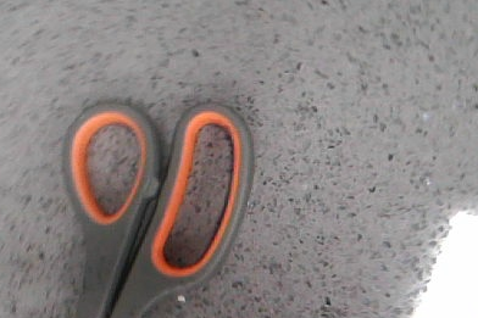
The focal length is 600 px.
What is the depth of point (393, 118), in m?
0.230
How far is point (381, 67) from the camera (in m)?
0.232
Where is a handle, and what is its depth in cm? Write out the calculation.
Position in the image: (153, 278)
Edges: (150, 225), (225, 252)
Span in the image = √((225 - 150)² + (252 - 225)²) = 80 px
Physical span ≈ 3.1 cm
Depth = focal length × physical span / span in the image = 600 × 3.1 / 80 = 23.2 cm
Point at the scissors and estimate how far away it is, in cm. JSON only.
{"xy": [128, 269], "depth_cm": 23.9}
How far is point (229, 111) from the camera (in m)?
0.233
